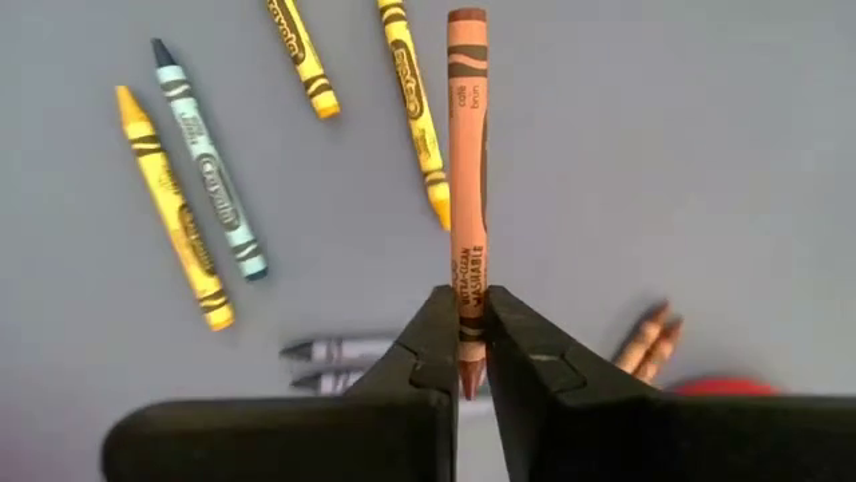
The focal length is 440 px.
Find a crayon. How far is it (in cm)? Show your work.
Location: (177, 216)
Edges: (119, 85), (225, 327)
Size in the image = √((225 − 119)² + (327 − 85)²) = 264 px
True size ≈ 9.2 cm
Distance = focal length × true size ÷ size in the image = 440 × 9.2 ÷ 264 = 15.3 cm
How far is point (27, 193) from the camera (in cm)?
15.3
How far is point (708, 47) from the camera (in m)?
0.186
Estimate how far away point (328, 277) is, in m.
0.176
